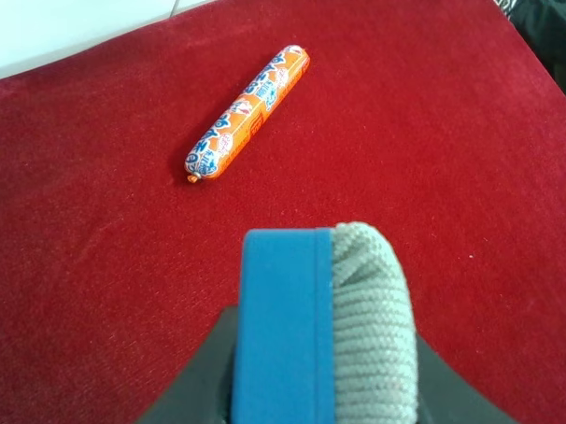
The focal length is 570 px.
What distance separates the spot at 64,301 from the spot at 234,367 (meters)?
They're about 0.303 meters apart.
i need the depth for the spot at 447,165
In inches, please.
It's about 22.1 inches away.
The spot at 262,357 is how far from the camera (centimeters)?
Somewhere near 8.2 centimeters.
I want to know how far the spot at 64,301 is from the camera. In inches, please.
Roughly 14.1 inches.
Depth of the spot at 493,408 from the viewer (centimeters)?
That's 7.9 centimeters.
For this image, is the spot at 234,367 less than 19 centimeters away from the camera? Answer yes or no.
Yes.
